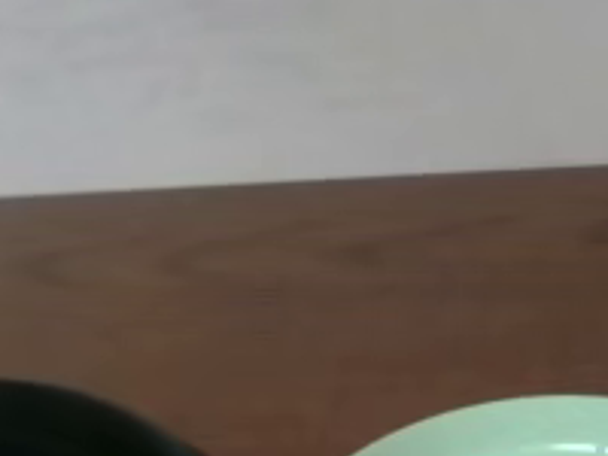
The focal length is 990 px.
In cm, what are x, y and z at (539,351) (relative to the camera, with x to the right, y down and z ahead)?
(10.6, 5.5, 43.1)

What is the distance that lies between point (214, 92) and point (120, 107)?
6.6 cm

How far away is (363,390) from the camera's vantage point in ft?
1.403

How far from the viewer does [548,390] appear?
0.402 m

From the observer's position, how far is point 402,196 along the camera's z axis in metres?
0.604

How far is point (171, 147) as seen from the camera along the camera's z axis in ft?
2.199

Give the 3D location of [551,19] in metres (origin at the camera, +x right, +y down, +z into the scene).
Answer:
(0.145, -0.120, 0.572)

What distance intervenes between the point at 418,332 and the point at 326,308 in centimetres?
5.6

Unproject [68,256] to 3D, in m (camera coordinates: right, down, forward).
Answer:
(-0.138, 0.018, 0.606)

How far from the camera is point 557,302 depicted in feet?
1.521

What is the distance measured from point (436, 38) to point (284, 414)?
27.2 cm

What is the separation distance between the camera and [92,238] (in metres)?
0.623

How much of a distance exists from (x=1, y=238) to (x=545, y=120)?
34.8 centimetres

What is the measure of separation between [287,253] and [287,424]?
0.523 feet

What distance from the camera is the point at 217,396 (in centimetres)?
44.6

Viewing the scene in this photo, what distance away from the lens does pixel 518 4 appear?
0.573 metres

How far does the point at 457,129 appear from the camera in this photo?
0.616 metres
